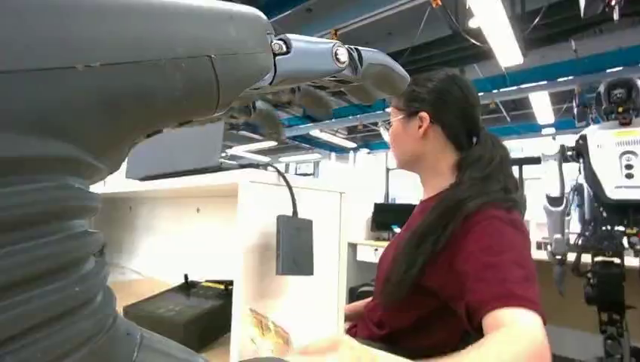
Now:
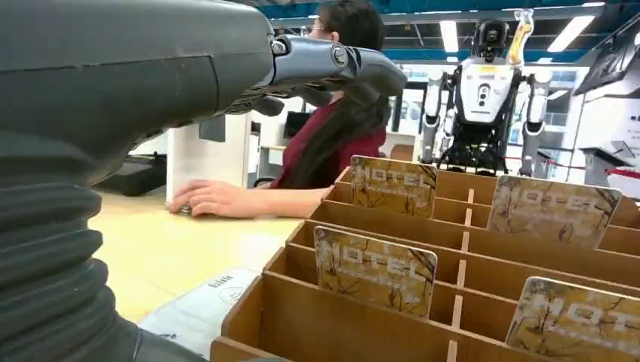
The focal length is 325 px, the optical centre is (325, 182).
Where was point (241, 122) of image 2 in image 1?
[331, 240]
